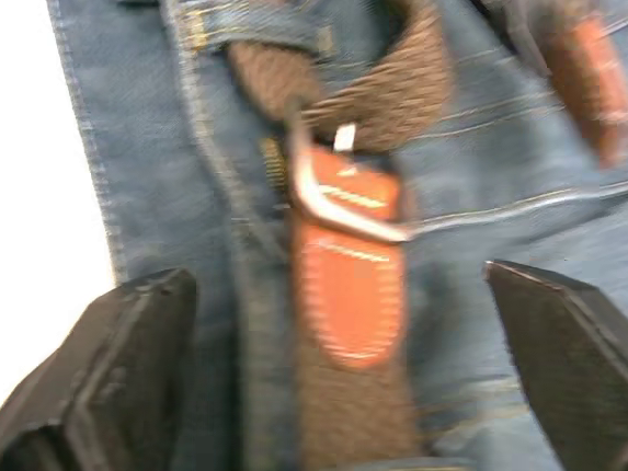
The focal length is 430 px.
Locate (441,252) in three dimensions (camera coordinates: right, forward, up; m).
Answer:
(0.036, 0.121, -0.005)

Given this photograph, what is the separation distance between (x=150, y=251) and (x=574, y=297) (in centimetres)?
9.2

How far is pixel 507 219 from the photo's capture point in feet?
0.42

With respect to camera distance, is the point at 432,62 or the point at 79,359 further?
the point at 432,62

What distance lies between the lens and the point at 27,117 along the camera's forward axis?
0.12m

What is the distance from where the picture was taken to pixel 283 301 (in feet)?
0.34

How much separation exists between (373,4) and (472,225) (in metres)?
0.07

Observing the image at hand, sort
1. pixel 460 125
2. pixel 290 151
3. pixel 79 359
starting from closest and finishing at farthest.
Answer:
1. pixel 79 359
2. pixel 290 151
3. pixel 460 125

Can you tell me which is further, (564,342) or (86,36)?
(86,36)

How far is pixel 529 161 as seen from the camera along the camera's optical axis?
0.13 meters

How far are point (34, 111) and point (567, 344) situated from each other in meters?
0.14

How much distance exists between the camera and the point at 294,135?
0.342 ft

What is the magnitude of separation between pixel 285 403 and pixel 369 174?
2.26 inches

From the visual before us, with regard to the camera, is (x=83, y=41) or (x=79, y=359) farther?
(x=83, y=41)

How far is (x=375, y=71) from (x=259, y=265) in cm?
5.6

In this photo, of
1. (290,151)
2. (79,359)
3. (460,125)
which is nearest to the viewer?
(79,359)

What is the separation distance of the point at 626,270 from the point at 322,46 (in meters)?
0.11

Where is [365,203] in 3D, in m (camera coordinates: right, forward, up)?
(0.012, 0.102, 0.008)

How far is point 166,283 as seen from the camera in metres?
0.08

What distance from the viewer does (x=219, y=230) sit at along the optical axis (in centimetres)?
10.9

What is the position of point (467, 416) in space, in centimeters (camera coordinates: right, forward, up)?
(3.8, 10.5, -4.5)

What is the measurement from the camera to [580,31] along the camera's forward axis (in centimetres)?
10.8

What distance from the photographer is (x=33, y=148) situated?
0.381ft
